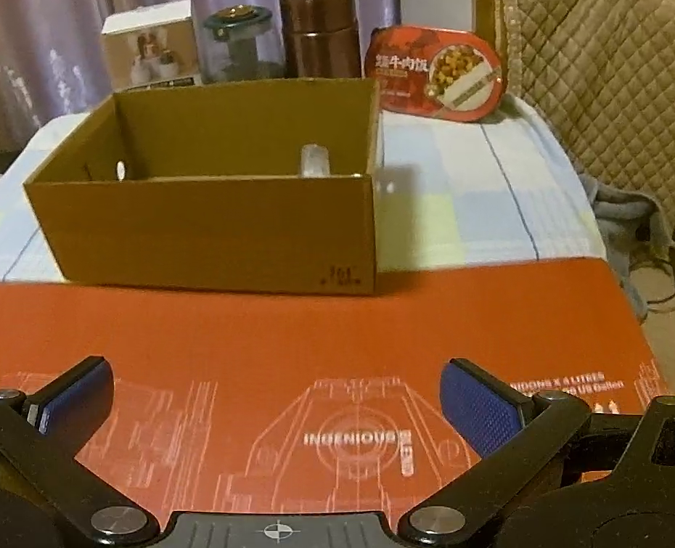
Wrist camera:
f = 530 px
Q: Which one's further back, pixel 250,25 or pixel 26,67?
A: pixel 26,67
Q: How far is pixel 26,67 to pixel 326,298?
A: 65.6 in
Q: How far is pixel 83,62 from pixel 432,153?
A: 56.0 in
